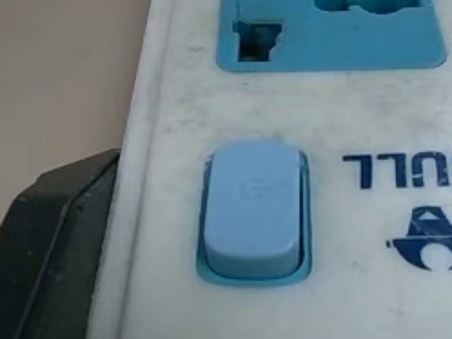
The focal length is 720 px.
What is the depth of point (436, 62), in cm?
10.1
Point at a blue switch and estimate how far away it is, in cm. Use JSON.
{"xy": [253, 242], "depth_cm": 7.7}
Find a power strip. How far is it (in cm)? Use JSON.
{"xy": [351, 283], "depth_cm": 7.6}
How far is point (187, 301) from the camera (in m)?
0.075
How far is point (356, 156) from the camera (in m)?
0.089
